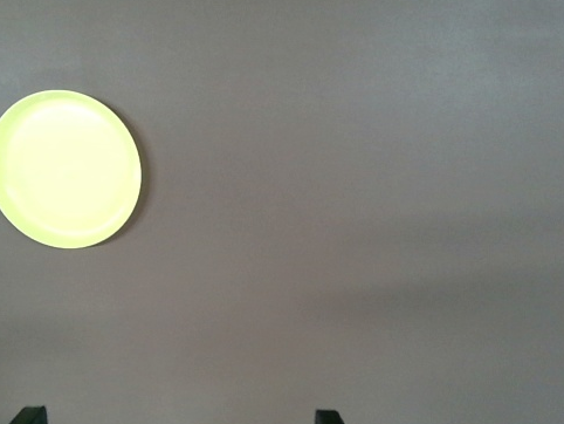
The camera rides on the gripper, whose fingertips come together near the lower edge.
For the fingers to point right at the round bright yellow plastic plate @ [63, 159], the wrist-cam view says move up.
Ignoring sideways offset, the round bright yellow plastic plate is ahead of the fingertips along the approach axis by 39.7 cm.
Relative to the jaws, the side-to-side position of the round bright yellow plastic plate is 16.8 cm left.
